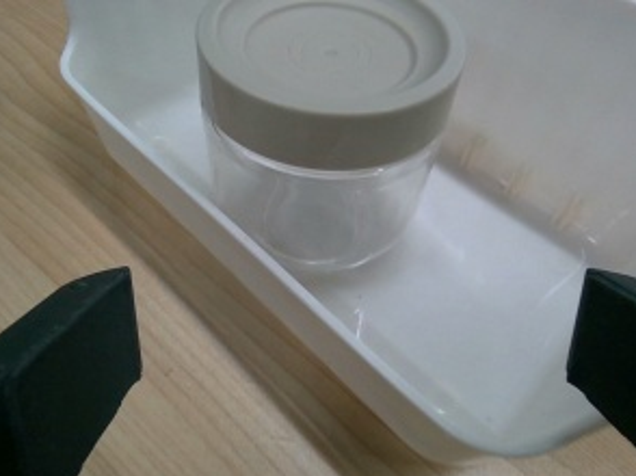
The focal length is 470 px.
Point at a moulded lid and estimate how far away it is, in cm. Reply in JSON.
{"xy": [329, 74], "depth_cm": 13.6}
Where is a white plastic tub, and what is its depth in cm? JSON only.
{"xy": [602, 169], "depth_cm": 18.8}
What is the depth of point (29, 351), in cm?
6.2
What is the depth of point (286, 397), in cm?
16.6
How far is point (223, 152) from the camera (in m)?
0.15
